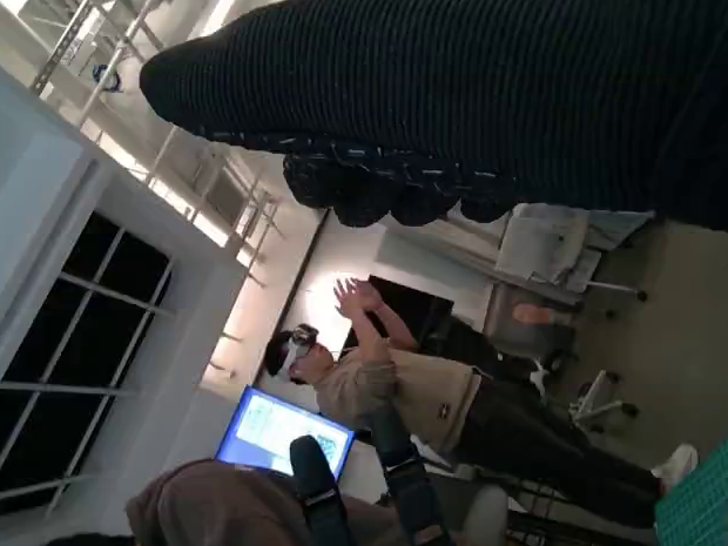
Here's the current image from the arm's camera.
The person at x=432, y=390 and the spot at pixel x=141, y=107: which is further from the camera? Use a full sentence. Of the person at x=432, y=390 and the spot at pixel x=141, y=107, the one sitting further away is the spot at pixel x=141, y=107.
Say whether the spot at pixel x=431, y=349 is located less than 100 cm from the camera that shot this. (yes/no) No
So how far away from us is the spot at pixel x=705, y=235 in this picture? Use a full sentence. From the viewpoint of this photo, the spot at pixel x=705, y=235 is 229 cm away.
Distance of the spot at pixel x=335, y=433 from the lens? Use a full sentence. The camera depth at the spot at pixel x=335, y=433 is 304 cm.
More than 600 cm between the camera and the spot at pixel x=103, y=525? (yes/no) No
